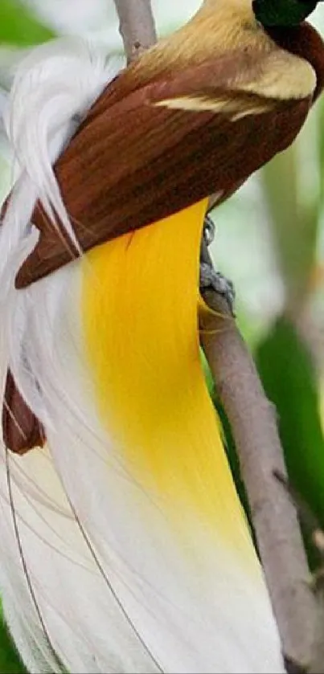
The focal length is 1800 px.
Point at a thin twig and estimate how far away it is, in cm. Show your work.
Pixel: (261, 479)
Opposite edges: (213, 293), (309, 663)
Size in pixels = sqrt((309 - 213)^2 + (663 - 293)^2) = 382 px
Actual size: about 19.0 cm
Depth = focal length * actual size / size in pixels = 1800 * 19.0 / 382 = 89.5 cm
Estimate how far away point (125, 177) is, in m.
0.86
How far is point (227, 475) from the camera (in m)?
0.89
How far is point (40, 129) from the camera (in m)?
0.89
